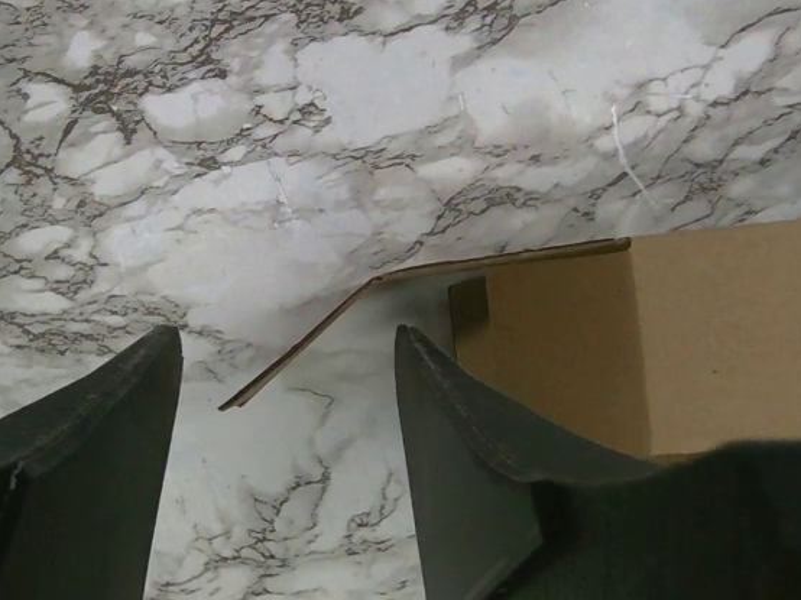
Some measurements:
Distance from the fingertips to the box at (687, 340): 3.6 inches.
